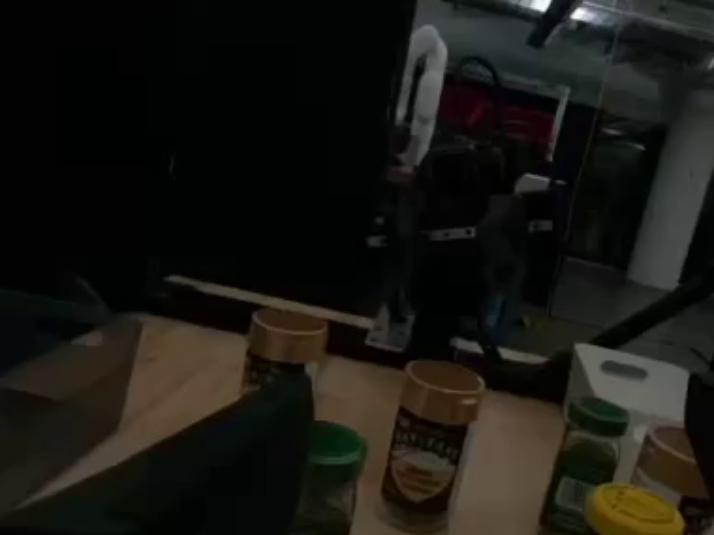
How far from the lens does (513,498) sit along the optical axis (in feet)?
1.589

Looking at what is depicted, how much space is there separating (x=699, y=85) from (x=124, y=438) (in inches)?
185.58

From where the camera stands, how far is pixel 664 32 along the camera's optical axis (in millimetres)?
4090

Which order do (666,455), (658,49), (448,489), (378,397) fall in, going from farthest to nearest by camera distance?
(658,49), (378,397), (448,489), (666,455)

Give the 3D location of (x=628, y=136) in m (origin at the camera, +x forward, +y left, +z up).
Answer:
(4.277, -1.996, 0.976)

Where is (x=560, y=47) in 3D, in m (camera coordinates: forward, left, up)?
(4.246, -1.457, 1.574)

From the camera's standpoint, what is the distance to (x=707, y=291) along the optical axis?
26.79 inches

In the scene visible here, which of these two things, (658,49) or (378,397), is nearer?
(378,397)

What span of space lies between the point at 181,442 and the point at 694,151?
15.912 ft

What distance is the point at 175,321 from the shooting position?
782mm

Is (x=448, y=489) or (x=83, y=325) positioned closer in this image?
(x=448, y=489)

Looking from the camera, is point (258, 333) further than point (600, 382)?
No

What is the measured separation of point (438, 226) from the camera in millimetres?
564

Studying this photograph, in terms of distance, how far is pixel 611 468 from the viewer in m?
0.413

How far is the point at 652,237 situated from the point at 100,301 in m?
4.331

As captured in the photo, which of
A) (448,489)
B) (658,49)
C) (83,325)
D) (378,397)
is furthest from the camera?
(658,49)

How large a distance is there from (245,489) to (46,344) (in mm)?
520

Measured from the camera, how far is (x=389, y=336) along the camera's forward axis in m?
0.776

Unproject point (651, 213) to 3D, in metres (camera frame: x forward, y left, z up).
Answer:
(4.300, -2.196, 0.415)

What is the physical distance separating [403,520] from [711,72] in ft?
15.451

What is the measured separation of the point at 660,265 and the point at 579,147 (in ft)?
3.536

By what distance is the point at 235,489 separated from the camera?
0.077 m

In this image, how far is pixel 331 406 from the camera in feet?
2.003
